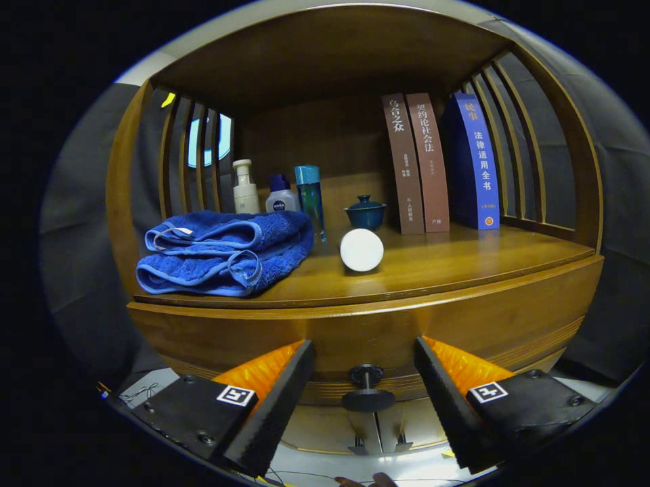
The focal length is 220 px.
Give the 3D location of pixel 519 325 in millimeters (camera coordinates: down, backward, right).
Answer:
(74, -112, 150)

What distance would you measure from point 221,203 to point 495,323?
1.643 feet

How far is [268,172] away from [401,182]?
33.2 centimetres

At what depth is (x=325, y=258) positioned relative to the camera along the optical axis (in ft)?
0.849

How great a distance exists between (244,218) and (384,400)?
0.887 ft

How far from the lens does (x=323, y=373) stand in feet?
0.457

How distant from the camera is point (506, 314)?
113 millimetres

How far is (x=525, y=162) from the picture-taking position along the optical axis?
0.218 metres

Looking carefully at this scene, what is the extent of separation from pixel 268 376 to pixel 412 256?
0.600 feet

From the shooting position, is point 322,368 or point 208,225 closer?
point 322,368

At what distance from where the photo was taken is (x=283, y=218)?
245 mm

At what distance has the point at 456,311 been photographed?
0.390ft

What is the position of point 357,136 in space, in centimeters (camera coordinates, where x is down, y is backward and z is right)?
(-28.4, -45.4, 6.5)

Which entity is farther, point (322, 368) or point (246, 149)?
point (246, 149)

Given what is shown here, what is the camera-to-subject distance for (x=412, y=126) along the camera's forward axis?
28.7 cm

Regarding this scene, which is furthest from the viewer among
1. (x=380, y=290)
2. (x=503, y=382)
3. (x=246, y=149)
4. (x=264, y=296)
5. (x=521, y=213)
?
(x=246, y=149)

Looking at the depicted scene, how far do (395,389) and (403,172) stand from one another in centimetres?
31.7

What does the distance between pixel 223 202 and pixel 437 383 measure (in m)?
0.494

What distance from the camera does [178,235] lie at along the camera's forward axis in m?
0.207

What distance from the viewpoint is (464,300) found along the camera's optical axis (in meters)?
0.117

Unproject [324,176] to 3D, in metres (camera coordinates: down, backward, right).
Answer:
(-0.176, -0.486, -0.005)

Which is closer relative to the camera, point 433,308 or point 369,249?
point 433,308

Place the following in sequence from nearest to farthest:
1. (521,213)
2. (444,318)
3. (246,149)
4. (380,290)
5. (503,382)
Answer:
(503,382), (444,318), (380,290), (521,213), (246,149)
